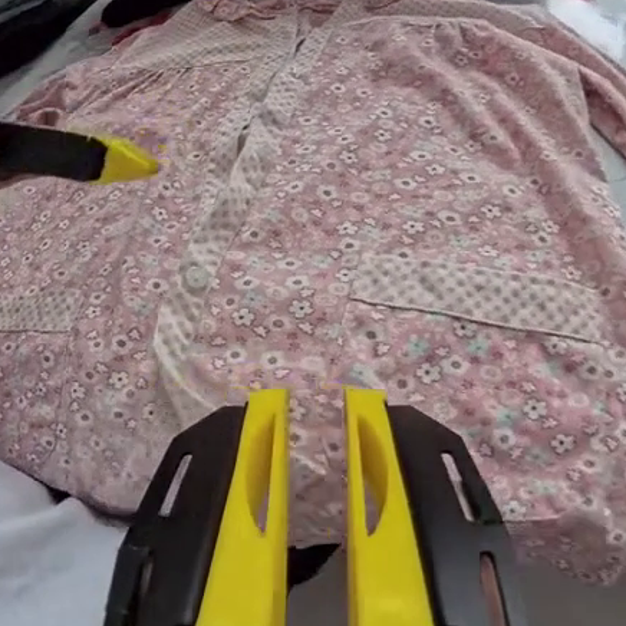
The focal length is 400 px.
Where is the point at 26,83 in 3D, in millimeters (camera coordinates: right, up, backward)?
(-475, 425, -547)

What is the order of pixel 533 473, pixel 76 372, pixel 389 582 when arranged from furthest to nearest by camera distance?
pixel 76 372
pixel 533 473
pixel 389 582

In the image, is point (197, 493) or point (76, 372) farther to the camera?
point (76, 372)

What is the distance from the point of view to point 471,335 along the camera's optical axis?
0.219m

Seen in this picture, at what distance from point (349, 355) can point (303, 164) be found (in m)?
0.155

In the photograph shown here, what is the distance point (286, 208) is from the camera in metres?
0.280

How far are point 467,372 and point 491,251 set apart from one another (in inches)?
3.27

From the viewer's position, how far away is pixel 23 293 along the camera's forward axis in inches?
11.83

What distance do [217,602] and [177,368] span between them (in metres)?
0.196

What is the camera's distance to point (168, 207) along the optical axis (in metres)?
0.299

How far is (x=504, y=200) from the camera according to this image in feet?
0.850

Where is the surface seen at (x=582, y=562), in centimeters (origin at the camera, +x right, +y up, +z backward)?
(16.2, -13.5, -17.4)

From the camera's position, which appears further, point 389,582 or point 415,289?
point 415,289

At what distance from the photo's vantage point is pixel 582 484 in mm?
174

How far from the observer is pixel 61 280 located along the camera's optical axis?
11.64 inches

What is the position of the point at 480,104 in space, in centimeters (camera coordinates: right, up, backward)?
(13.6, 17.8, -30.5)

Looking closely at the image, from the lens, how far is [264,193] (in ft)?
0.950

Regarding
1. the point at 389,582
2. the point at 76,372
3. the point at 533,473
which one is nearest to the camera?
the point at 389,582

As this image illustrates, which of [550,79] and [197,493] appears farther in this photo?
[550,79]

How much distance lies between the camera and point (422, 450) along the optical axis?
8.9 centimetres

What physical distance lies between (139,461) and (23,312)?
175 millimetres

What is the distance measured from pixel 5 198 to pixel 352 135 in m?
0.393

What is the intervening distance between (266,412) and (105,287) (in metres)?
0.228
